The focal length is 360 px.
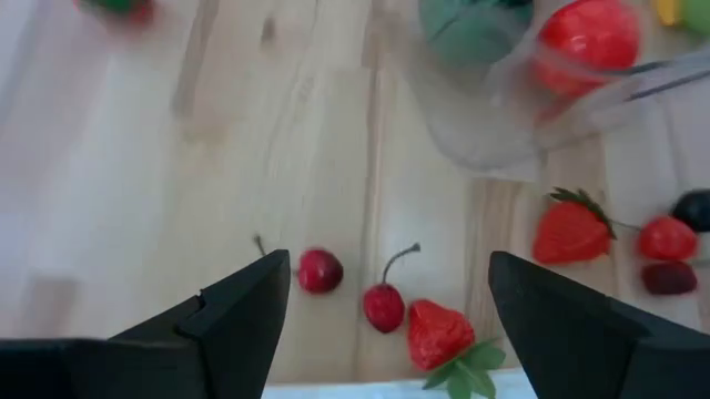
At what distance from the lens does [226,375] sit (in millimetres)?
67

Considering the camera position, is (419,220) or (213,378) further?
(419,220)

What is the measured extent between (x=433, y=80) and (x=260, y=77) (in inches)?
4.23

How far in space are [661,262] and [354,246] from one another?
169 mm

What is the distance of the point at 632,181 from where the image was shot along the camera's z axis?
215mm

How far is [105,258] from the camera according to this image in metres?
0.185

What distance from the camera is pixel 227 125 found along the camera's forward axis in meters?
0.209

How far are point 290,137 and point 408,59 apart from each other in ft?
0.302

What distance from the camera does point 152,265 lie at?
0.186m

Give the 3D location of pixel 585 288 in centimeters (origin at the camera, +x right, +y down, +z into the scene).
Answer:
(5.0, 1.9, 7.9)

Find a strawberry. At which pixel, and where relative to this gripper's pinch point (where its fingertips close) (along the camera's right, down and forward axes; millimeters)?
(438, 336), offset (27, 42, 55)

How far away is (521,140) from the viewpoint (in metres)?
0.218

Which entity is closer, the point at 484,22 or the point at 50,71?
the point at 484,22

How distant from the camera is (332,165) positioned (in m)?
0.206

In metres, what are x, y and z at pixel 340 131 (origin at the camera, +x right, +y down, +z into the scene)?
(-0.011, -0.042, 0.213)

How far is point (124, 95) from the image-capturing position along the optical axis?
0.689ft

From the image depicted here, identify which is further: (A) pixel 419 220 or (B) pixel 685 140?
(B) pixel 685 140

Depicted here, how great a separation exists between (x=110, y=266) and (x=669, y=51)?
0.372 metres
